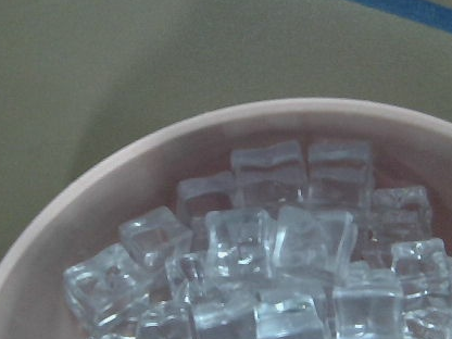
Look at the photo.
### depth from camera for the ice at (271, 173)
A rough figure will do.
about 17 cm

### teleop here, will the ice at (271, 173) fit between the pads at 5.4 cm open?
yes

